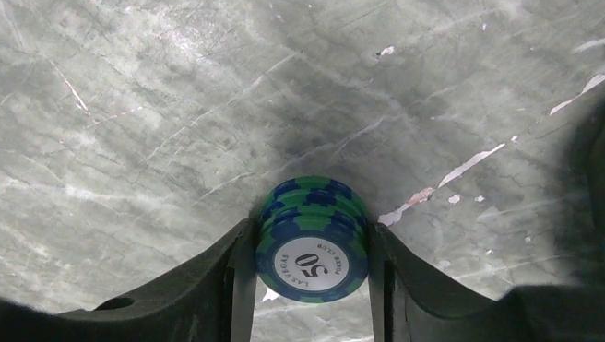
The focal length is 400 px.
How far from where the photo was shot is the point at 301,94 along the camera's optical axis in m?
0.12

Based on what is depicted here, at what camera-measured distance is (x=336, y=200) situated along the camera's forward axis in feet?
0.43

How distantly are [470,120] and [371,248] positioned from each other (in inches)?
2.07

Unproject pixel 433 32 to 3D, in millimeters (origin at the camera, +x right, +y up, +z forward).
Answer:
(37, 39, 110)

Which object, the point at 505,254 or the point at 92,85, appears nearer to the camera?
the point at 92,85

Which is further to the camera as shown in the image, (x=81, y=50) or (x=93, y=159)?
(x=93, y=159)

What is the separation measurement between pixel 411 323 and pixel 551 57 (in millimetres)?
89

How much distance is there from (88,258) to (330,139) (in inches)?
4.53

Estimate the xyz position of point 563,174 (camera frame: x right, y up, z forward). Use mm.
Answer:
(89, -1, 129)

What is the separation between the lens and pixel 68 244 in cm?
16.7

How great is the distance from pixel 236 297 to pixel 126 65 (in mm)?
75

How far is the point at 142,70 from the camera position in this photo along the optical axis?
124mm

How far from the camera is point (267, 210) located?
138 mm

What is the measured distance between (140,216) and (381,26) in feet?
0.36

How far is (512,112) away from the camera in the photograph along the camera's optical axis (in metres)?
0.12

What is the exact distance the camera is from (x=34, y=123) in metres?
0.14

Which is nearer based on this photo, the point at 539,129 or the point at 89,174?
the point at 539,129

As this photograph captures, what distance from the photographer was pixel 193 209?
151mm

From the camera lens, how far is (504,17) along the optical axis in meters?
0.11

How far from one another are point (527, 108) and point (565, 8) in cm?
2.9

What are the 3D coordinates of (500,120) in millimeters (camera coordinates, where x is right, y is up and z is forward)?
(62, 16, 121)
